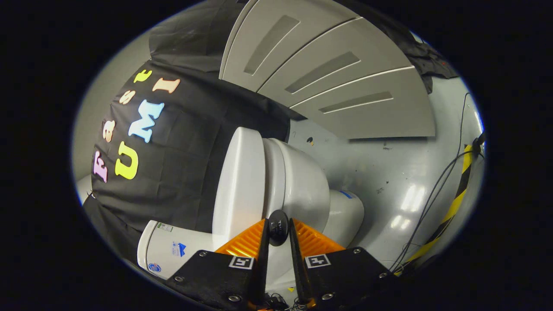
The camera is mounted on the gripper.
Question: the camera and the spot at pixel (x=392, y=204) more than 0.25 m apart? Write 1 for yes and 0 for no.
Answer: 1

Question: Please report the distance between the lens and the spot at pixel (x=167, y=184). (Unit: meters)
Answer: 0.762 m

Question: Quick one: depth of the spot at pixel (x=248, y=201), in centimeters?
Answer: 14.9 cm

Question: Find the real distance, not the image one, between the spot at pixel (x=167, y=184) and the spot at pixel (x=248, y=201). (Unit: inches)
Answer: 39.6 in

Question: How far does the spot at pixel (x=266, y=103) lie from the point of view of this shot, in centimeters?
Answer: 107.4 cm

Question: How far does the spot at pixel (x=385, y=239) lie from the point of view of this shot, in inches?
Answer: 11.8 in

